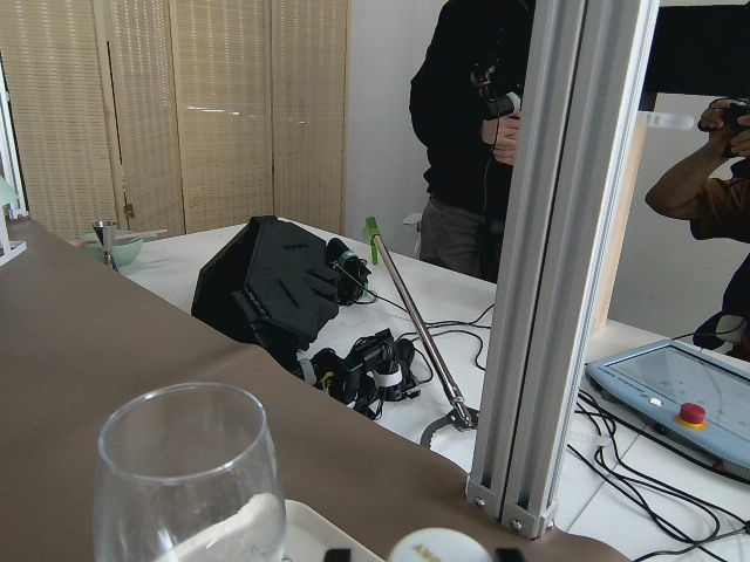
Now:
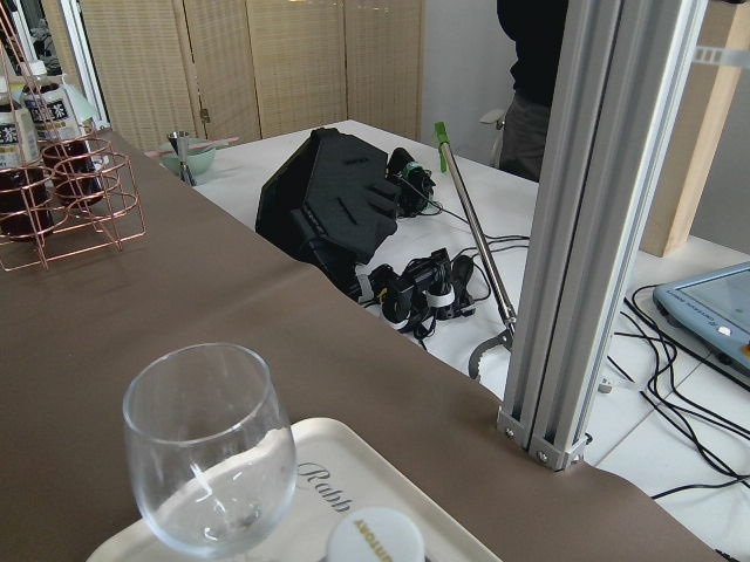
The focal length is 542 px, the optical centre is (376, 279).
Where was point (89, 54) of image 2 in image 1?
[14, 143]
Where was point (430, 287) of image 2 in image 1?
[378, 366]
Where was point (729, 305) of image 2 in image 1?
[655, 378]
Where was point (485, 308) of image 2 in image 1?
[430, 390]
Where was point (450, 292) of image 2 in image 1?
[398, 371]
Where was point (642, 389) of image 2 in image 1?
[590, 462]
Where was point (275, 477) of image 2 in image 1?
[271, 532]
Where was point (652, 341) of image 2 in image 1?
[591, 416]
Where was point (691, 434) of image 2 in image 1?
[644, 504]
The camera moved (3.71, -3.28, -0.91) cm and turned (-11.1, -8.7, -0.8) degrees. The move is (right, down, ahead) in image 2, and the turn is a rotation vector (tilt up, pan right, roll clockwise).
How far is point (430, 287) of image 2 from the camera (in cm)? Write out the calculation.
Same point in image 1: (378, 366)
Lens distortion: small
With the camera's turn undone = (378, 366) rotated by (11.1, 8.7, 0.8) degrees = (460, 261)
Disparity in x = 460 - 430 = 30 px
Pixels from centre = 460 - 376 = 84 px
Depth = (focal length · move right - pixels from centre · move ahead) / disparity = (542 · 3.71 - 84 · (-0.91)) / 30 = (2010.82 - (-76.44)) / 30 = 2087.26 / 30 = 69.6 cm
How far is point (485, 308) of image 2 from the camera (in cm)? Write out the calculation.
Same point in image 1: (430, 390)
Lens distortion: small
With the camera's turn undone = (430, 390) rotated by (11.1, 8.7, 0.8) degrees = (512, 286)
Disparity in x = 512 - 485 = 27 px
Pixels from centre = 512 - 376 = 136 px
Depth = (focal length · move right - pixels from centre · move ahead) / disparity = (542 · 3.71 - 136 · (-0.91)) / 27 = (2010.82 - (-123.76)) / 27 = 2134.58 / 27 = 79.1 cm
